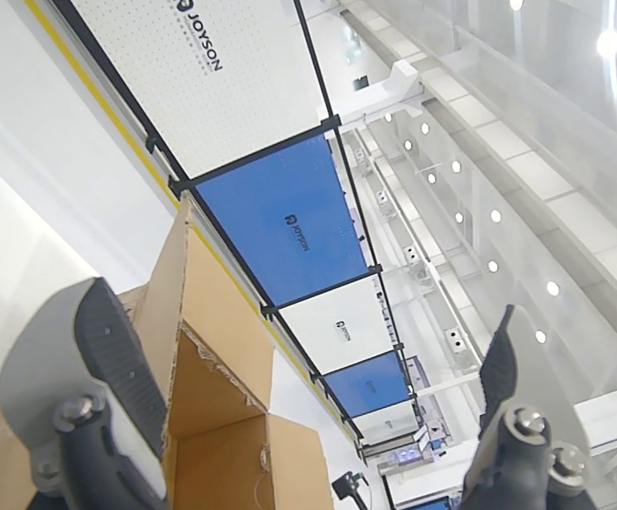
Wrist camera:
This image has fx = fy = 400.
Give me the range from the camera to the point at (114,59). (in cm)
approximately 211.7 centimeters
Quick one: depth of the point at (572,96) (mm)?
approximately 5159 millimeters
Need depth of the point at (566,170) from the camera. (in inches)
approximately 217.2 inches
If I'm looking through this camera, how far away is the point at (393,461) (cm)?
approximately 604.9 centimeters
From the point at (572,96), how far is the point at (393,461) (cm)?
approximately 581.5 centimeters
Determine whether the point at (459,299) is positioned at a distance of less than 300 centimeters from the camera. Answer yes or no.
no
